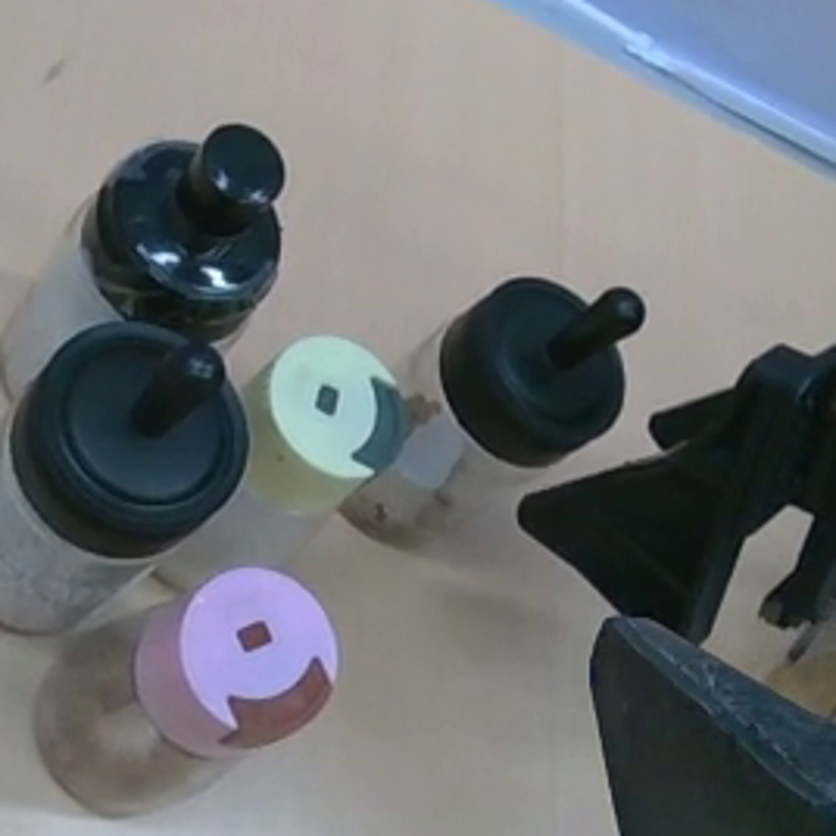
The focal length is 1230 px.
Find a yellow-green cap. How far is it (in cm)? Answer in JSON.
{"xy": [322, 410], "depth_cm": 35.8}
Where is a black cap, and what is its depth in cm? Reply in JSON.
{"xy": [531, 366], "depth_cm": 39.6}
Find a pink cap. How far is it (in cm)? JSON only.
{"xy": [241, 659], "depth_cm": 32.0}
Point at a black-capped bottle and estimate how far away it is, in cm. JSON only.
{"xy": [170, 247], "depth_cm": 34.3}
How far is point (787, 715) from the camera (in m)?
0.107
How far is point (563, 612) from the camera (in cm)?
51.5
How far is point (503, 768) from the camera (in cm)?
47.5
